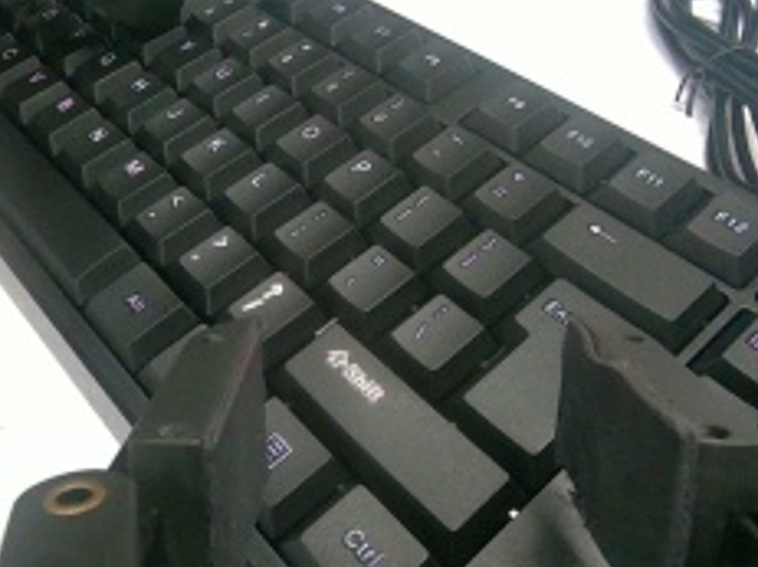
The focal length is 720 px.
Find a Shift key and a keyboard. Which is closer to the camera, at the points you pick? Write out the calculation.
Shift key: pixel (431, 473), depth ≈ 12.1 cm
Keyboard: pixel (280, 165), depth ≈ 17.4 cm
Compare the depths: 12.1 < 17.4
Answer: Shift key
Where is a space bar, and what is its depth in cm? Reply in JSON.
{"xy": [83, 250], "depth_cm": 16.2}
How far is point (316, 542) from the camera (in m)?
0.12
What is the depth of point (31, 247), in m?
0.17
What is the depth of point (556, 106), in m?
0.17
